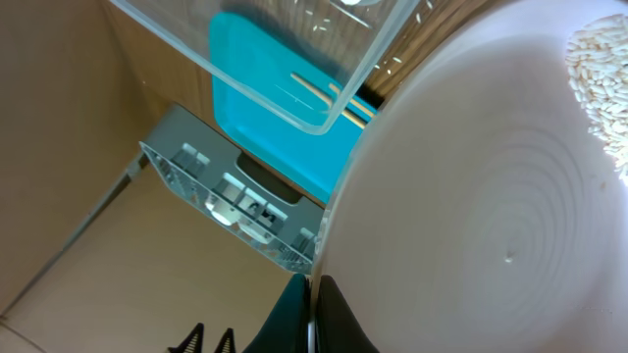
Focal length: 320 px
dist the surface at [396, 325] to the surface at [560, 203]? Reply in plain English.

Close to 3.5 inches.

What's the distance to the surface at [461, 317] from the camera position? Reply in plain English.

Around 5.0 inches.

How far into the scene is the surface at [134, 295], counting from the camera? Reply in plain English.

Its depth is about 37.9 inches.

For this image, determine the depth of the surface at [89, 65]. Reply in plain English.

20.4 inches or so.

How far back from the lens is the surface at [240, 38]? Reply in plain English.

Looks like 13.3 inches.

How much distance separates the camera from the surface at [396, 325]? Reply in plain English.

Approximately 4.5 inches.

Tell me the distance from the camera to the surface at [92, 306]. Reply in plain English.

Around 36.4 inches.

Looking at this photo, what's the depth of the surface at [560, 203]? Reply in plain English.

It's about 5.4 inches away.

